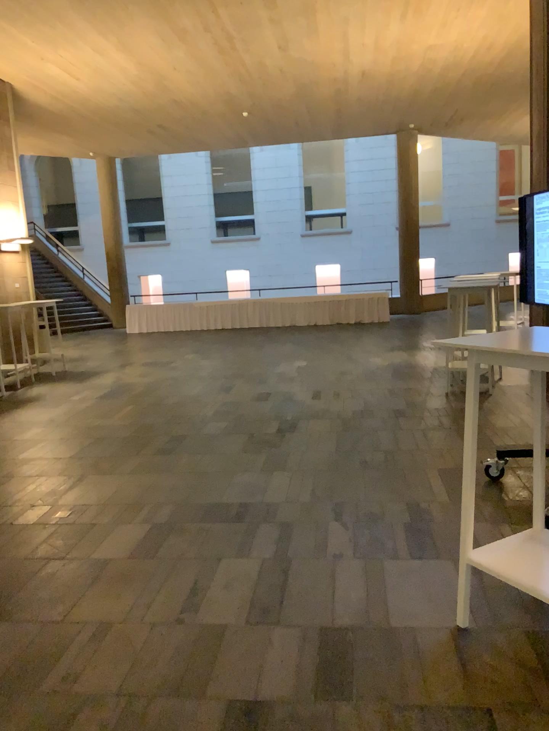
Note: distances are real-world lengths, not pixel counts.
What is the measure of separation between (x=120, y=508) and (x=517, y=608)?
2438 mm

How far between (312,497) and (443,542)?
102 cm

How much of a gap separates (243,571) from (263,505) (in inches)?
33.3

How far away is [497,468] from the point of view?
4.02 meters

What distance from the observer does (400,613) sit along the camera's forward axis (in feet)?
8.45

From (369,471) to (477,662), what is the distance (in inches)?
84.6

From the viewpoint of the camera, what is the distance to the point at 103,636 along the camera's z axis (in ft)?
8.35

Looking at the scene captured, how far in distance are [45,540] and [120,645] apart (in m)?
1.25

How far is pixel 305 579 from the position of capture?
2910mm

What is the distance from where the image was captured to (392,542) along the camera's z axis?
10.6 ft

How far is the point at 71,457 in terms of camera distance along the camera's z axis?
496 centimetres

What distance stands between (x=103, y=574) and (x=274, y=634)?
1.05 metres

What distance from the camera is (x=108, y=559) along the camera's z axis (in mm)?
3223

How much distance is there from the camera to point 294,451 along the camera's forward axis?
16.2ft

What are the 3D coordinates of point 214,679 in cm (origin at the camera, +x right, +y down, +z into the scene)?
(-22, 119, 224)

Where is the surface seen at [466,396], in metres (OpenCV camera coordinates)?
(0.71, 0.15, 2.23)

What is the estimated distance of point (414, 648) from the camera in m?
2.34

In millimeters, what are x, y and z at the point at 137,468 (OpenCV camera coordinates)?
(-1043, 851, 4652)
